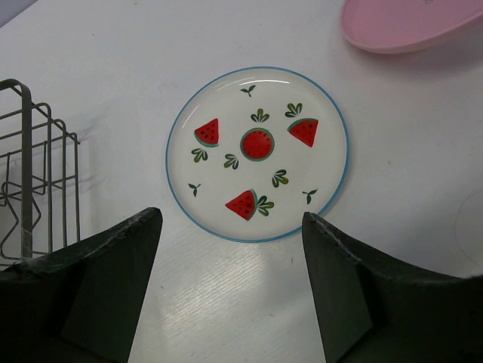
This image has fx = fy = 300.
Input: If this photo were printed and then turned round through a full circle, which side would the pink plate at [376, 26] be on, left or right?
Output: right
Input: If the pink plate at [376, 26] slid sideways at a constant speed, which way, left or right, would get it out of the photo later?
Output: left
